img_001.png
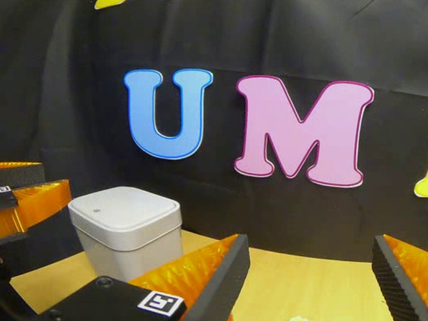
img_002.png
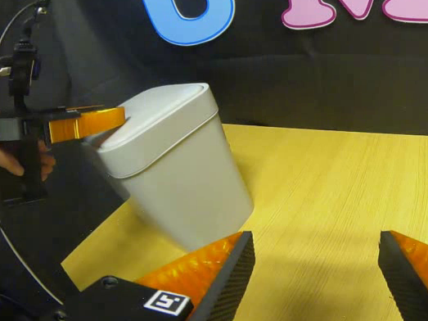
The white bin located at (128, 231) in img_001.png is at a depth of 0.47 m.
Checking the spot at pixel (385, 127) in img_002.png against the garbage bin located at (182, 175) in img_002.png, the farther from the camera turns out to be the spot at pixel (385, 127) in img_002.png.
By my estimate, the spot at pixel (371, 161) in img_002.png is 0.50 m from the camera.
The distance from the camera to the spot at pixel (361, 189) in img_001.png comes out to 0.65 m.
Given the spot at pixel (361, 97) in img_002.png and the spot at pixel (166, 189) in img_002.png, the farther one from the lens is the spot at pixel (361, 97) in img_002.png.
